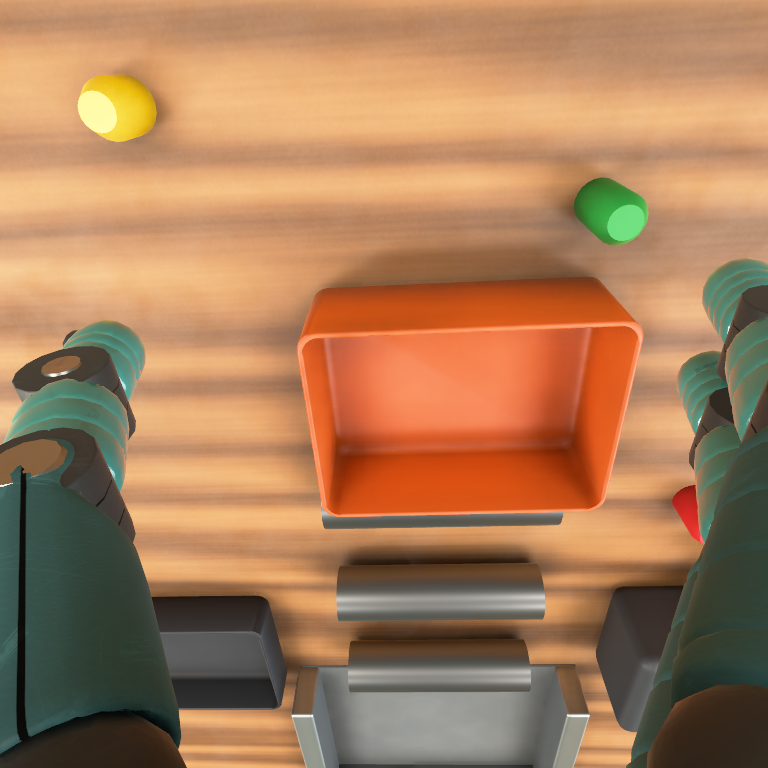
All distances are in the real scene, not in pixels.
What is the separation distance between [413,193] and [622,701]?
0.406m

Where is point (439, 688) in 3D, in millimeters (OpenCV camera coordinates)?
(46, 252, 433)

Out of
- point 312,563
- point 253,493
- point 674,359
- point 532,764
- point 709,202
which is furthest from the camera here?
point 532,764

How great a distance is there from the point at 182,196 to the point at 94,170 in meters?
0.044

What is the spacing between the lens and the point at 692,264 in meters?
0.280

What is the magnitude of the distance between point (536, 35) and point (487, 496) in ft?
0.763

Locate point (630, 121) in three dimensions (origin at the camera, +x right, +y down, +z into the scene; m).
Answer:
(0.115, -0.123, 0.244)

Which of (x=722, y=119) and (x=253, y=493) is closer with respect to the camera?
(x=722, y=119)

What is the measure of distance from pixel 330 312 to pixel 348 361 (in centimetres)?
5.8

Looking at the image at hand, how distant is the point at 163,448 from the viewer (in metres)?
0.357

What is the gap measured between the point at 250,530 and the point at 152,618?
0.349 m

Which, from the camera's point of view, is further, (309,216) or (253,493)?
(253,493)

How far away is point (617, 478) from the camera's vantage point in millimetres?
362

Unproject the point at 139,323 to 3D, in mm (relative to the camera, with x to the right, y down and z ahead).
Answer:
(-143, -35, 306)

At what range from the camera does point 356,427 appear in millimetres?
339

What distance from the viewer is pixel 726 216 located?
26.6 cm

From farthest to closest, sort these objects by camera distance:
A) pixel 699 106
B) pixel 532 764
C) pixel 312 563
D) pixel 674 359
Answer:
pixel 532 764 > pixel 312 563 > pixel 674 359 > pixel 699 106

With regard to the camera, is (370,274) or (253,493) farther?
(253,493)

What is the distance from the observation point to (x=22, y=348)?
31.7 cm

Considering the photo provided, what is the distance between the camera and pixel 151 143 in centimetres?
25.4

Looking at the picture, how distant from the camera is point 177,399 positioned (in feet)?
1.098

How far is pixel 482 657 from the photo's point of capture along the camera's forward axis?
0.434m
